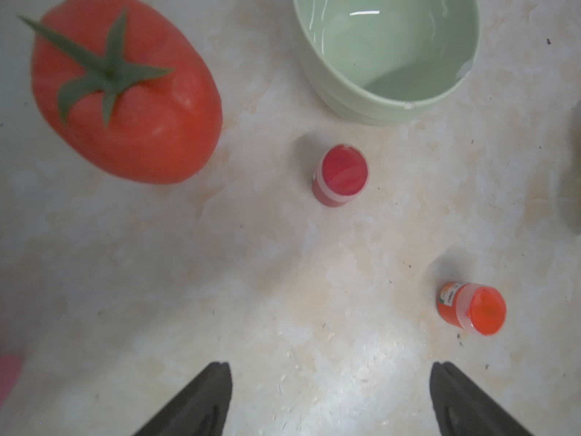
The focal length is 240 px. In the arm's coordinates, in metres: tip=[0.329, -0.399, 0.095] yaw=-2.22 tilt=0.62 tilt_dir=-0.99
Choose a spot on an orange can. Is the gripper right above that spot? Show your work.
Orange can: pixel (471, 305)
Going straight down, the gripper lands at: (296, 319)
Offset right in the picture ≈ 0.115 m
Offset up in the picture ≈ 0.009 m
Picture right, in the arm's axes = (cos(yaw), sin(yaw)) = (cos(-2.22), sin(-2.22)) = (-0.605, -0.797)
Picture up, in the arm's axes = (-sin(yaw), cos(yaw)) = (0.797, -0.605)
Move = offset right × picture right + offset up × picture up = 0.115 × (-0.605, -0.797) + 0.009 × (0.797, -0.605) = (-0.062, -0.097) m
New position = tip + move = (0.329, -0.399) + (-0.062, -0.097) = (0.267, -0.496) m
Distance to move = √((-0.062)² + (-0.097)²) = 0.115 m
Lined up (within 0.02 m)? 0.115 ≥ 0.02, so no
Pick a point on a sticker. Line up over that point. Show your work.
Sticker: pixel (447, 295)
Going straight down, the gripper lands at: (296, 319)
Offset right in the picture ≈ 0.112 m
Offset up in the picture ≈ 0.012 m
Picture right, in the arm's axes = (cos(yaw), sin(yaw)) = (cos(-2.22), sin(-2.22)) = (-0.605, -0.797)
Picture up, in the arm's axes = (-sin(yaw), cos(yaw)) = (0.797, -0.605)
Move = offset right × picture right + offset up × picture up = 0.112 × (-0.605, -0.797) + 0.012 × (0.797, -0.605) = (-0.058, -0.097) m
New position = tip + move = (0.329, -0.399) + (-0.058, -0.097) = (0.271, -0.496) m
Distance to move = √((-0.058)² + (-0.097)²) = 0.113 m
Lined up already (within 0.02 m)? 0.113 ≥ 0.02, so no
